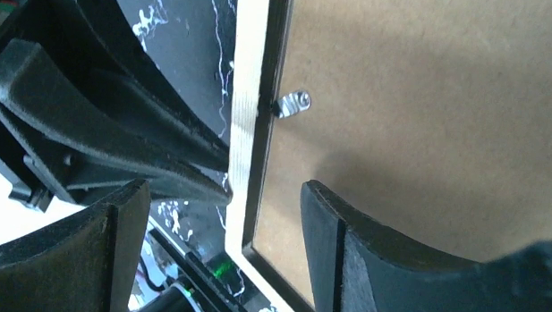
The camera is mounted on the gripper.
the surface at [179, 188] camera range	18.6 cm.
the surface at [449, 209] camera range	12.4 cm.
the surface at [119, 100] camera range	17.0 cm.
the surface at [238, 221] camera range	20.9 cm.
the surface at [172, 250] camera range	41.4 cm.
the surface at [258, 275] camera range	22.5 cm.
